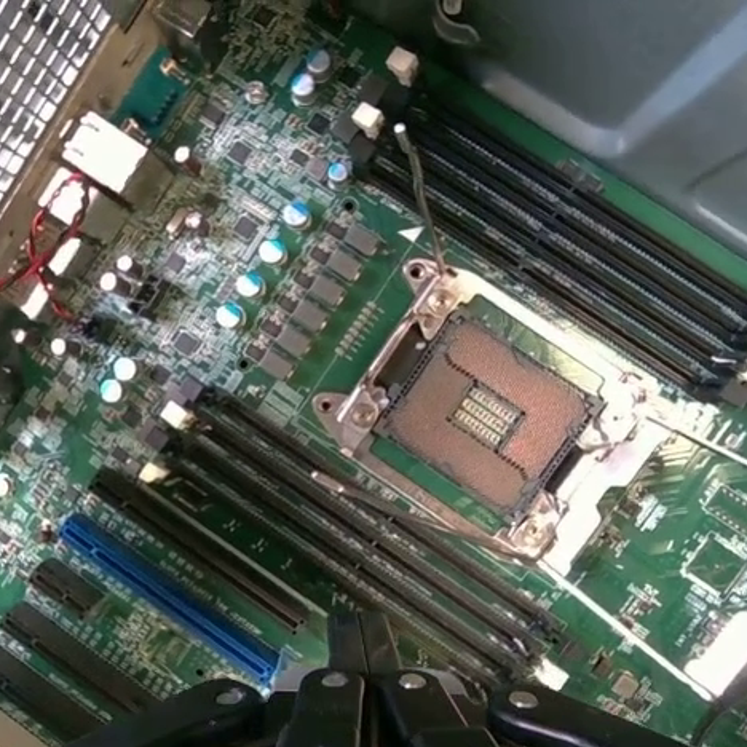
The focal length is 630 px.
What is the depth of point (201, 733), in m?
0.091
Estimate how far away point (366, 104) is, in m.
0.200
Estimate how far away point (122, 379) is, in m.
0.221
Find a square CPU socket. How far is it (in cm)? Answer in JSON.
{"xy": [484, 409], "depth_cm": 21.8}
